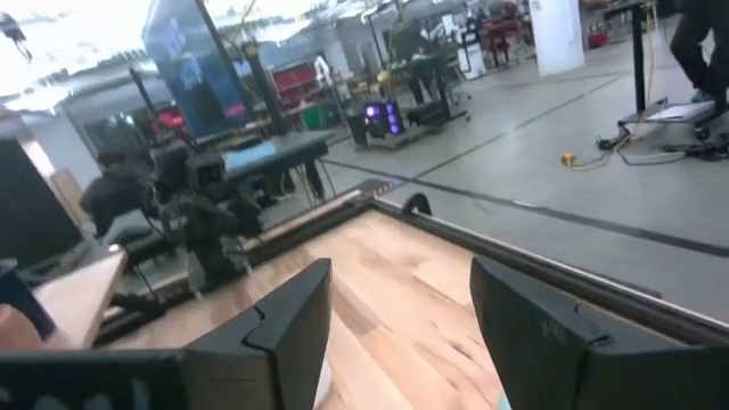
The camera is 32.7 cm above the table.
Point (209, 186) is 20.8 cm above the table.
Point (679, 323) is 1.8 cm above the table.
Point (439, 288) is 0.0 cm above the table.
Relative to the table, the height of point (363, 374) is 0.0 cm.
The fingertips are 26.7 cm off the table.
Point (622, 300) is 1.8 cm above the table.
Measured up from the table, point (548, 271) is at 1.6 cm.
